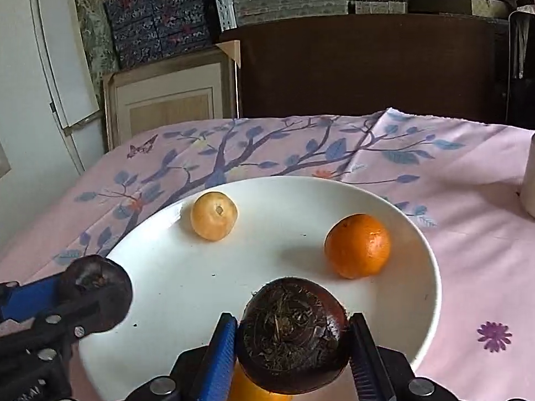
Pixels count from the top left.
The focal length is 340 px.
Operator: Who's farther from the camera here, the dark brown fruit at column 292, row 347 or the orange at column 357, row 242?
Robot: Of the pair the dark brown fruit at column 292, row 347 and the orange at column 357, row 242, the one farther out is the orange.
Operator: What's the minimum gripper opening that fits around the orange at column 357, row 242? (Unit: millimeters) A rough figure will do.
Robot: The span of the orange at column 357, row 242 from edge to edge is 46mm.
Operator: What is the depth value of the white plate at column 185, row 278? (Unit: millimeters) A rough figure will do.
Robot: Looking through the camera, the white plate at column 185, row 278 is about 272mm away.
